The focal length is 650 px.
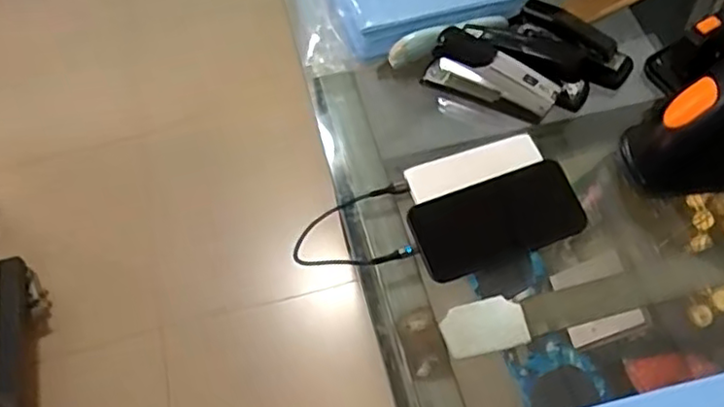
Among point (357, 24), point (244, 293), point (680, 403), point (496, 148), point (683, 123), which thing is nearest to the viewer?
point (680, 403)

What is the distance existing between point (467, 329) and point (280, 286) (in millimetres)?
1080

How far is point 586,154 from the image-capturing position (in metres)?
1.517

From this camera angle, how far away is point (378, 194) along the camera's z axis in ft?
2.194

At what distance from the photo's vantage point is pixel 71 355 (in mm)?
1598

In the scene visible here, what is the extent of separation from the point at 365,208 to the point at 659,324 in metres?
0.904

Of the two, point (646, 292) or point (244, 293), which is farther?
point (244, 293)

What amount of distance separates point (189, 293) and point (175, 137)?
1.660 feet

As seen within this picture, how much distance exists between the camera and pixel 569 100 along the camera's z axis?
70.3 cm

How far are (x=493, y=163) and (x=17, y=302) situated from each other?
1460 millimetres

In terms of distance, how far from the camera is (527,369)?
1.384 m

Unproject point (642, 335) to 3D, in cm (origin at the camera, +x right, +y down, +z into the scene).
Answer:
(56.9, 26.8, 131.9)

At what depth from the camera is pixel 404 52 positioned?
731 mm

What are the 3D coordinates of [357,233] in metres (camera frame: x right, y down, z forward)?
(-0.005, 0.031, 0.663)

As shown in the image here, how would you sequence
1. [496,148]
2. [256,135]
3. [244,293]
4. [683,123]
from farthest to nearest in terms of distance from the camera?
1. [256,135]
2. [244,293]
3. [496,148]
4. [683,123]

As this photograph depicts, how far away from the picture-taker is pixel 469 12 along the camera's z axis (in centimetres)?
74.1

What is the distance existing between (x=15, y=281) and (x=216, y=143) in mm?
627

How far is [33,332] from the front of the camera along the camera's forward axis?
5.407 ft

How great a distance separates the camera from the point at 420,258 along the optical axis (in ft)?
2.045

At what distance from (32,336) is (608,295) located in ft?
4.942

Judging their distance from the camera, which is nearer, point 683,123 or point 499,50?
point 683,123

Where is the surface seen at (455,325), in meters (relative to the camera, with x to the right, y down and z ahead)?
(0.086, 0.112, 0.598)
